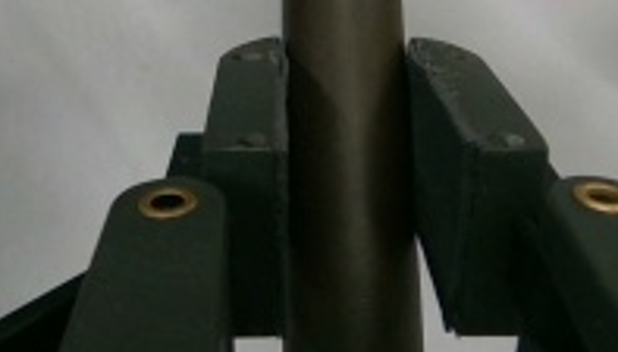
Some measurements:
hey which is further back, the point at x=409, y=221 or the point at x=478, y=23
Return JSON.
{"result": "point at x=478, y=23"}
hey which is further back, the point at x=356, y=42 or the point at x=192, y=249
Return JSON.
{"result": "point at x=356, y=42"}
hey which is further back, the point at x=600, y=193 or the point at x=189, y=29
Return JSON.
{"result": "point at x=189, y=29"}
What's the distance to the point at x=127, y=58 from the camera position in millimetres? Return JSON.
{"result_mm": 230}
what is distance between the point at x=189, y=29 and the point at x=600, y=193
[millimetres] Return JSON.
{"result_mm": 182}
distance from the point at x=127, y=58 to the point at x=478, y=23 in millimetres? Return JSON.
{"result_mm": 117}
